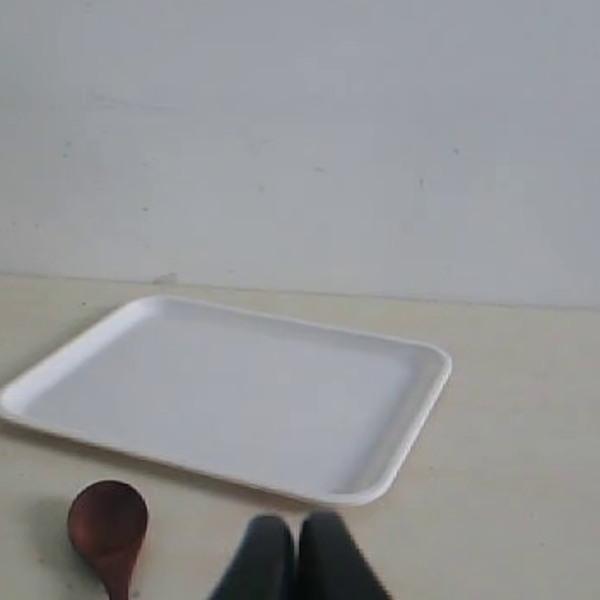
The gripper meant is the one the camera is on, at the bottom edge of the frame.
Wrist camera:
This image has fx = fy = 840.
the spoon distance along gripper axis ... 27.3 cm.
distance, fingertips to the tray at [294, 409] ... 41.4 cm.
sideways alignment to the spoon ... Left 9.4 cm.
